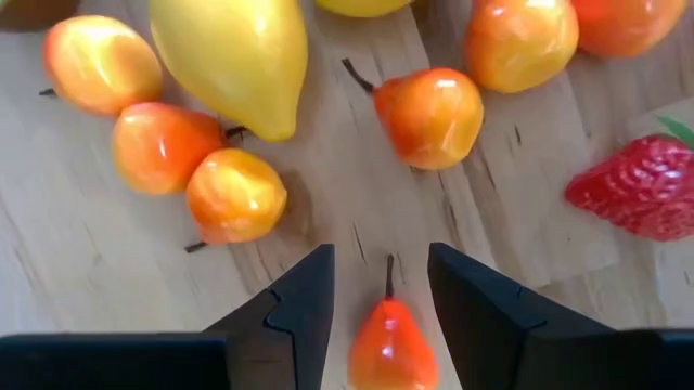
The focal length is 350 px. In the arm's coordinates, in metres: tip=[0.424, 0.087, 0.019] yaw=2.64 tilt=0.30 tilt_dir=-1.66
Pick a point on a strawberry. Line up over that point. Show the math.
Strawberry: at (634, 190)
Going straight down, the gripper lands at: (390, 239)
Offset right in the image ≈ 0.073 m
Offset up in the image ≈ 0.021 m
Image right, in the arm's axes = (cos(yaw), sin(yaw)) = (cos(2.64), sin(2.64)) = (-0.877, 0.481)
Image up, in the arm's axes = (-sin(yaw), cos(yaw)) = (-0.481, -0.877)
Move = offset right × image right + offset up × image up = 0.073 × (-0.877, 0.481) + 0.021 × (-0.481, -0.877) = (-0.074, 0.017) m
Goal = tip + move = (0.424, 0.087) + (-0.074, 0.017) = (0.350, 0.104) m
Distance to move = √((-0.074)² + 0.017²) = 0.076 m
Already lined up (within 0.02 m)? 0.076 ≥ 0.02, so no
